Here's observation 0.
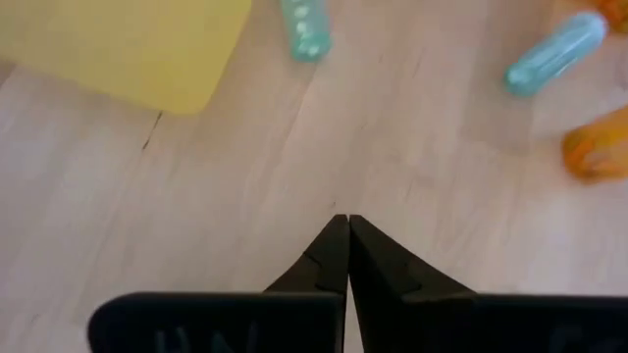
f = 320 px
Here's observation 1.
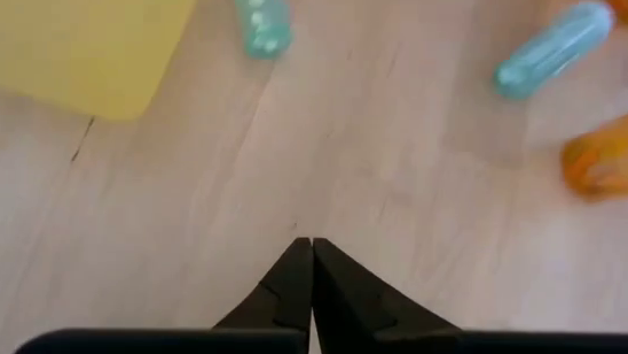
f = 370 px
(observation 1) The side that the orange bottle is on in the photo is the right.
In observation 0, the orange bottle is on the right.
